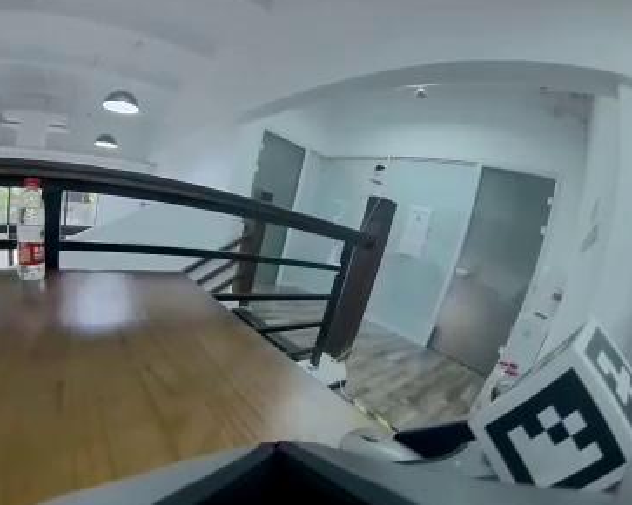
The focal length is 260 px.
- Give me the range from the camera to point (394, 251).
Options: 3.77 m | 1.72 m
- 3.77 m
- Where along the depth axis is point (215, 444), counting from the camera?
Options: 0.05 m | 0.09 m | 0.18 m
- 0.18 m
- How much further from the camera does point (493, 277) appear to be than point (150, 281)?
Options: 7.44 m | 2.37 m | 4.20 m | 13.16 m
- 2.37 m
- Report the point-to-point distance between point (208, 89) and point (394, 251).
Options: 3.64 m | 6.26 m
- 3.64 m
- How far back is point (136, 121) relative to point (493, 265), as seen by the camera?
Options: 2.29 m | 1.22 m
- 2.29 m
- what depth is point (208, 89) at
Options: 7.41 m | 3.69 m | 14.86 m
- 3.69 m
